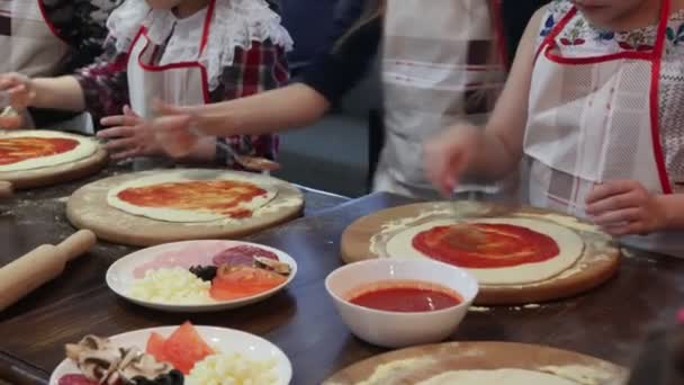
Along the viewing direction, how far away is the plate of toppings located at (201,275)?
(1) 0.7 m
(2) 1.4 m
(3) 0.2 m
(4) 0.4 m
=> 2
Is the pizza on board located at (496,248) in front of the spot at (416,187), as seen from the camera?
(1) Yes
(2) No
=> 1
Distance between the plate of toppings located at (201,275) and the spot at (462,153) please
(1) 0.4 m
(2) 0.2 m
=> 1
Depth reading at the white bowl of tomato sauce located at (402,300)?
(1) 0.3 m
(2) 1.3 m
(3) 0.2 m
(4) 0.7 m
=> 2
How far is the white plate located at (185,259) from where the picture was taken?
(1) 5.9 m
(2) 3.7 m
(3) 2.3 m
(4) 1.5 m
=> 4
Find the distance between the spot at (233,214) and the camera.
(1) 3.5 m
(2) 15.3 m
(3) 1.6 m
(4) 7.3 m
=> 3
